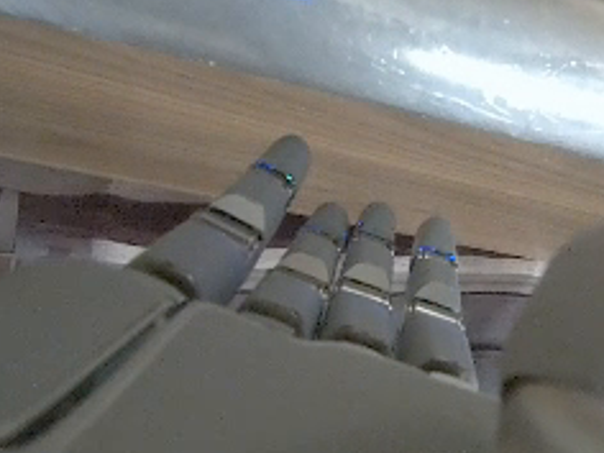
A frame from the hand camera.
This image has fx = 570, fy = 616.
Question: So how far away from us is the spot at pixel (277,52) in this picture, in cm?
Answer: 15.0 cm

Question: Tell me how far it is between the spot at pixel (208,44) and the spot at pixel (277,52). (in cm)
Answer: 1.7 cm

Question: For my depth test, please say which of the spot at pixel (405,3) and the spot at pixel (121,106) is the farther object.
Answer: the spot at pixel (121,106)

Question: Report the depth value at the spot at pixel (523,190). (in cm)
Answer: 34.3 cm

Question: How far away does the spot at pixel (546,170) sit from the point where this was shot, in cm?
Answer: 30.0 cm

Question: In the actual world, the spot at pixel (523,190) is how far from the spot at pixel (275,52), in cm?
Answer: 24.3 cm

